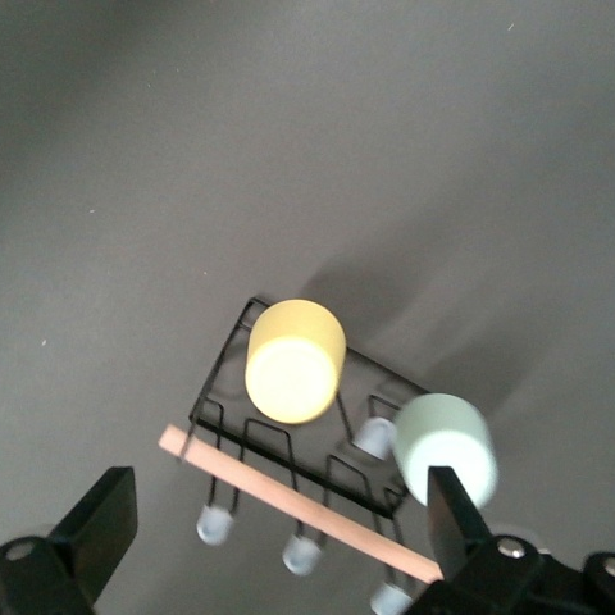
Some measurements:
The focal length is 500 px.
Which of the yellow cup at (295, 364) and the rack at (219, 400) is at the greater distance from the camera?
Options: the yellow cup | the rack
the rack

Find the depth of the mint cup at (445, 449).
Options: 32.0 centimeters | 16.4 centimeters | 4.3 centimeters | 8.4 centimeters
32.0 centimeters

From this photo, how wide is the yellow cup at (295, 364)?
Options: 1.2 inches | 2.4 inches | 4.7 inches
2.4 inches

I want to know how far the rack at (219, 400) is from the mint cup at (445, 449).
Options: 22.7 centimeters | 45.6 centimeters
22.7 centimeters

